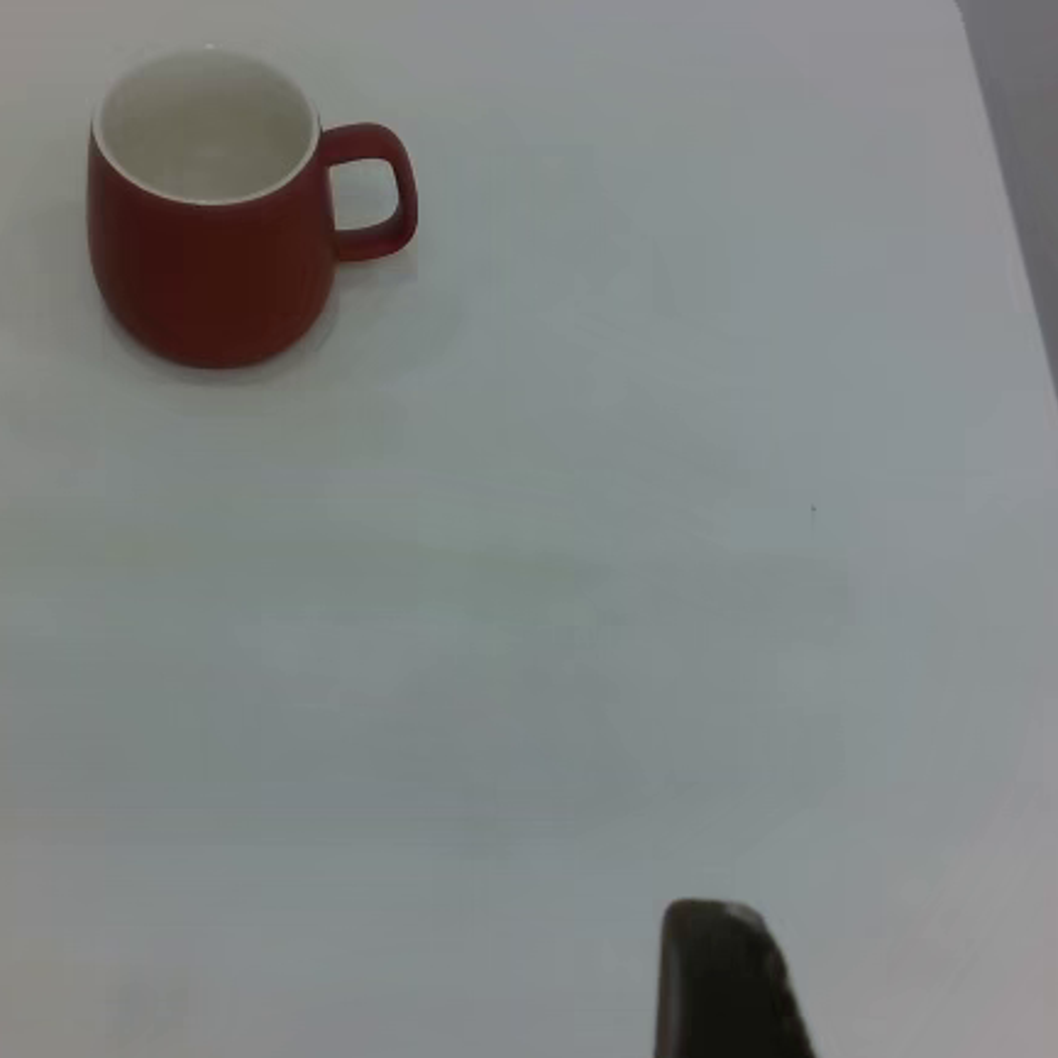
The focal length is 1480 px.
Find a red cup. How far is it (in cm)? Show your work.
Location: (213, 243)
Edges: (159, 350), (298, 89)
Span in pixels = √((298 − 159)² + (350 − 89)²) = 296 px
Physical span ≈ 11.1 cm
Distance = focal length × physical span / span in pixels = 1480 × 11.1 / 296 = 55.5 cm
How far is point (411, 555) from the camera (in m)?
0.55
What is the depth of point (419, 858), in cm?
49.4
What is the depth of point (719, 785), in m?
0.52
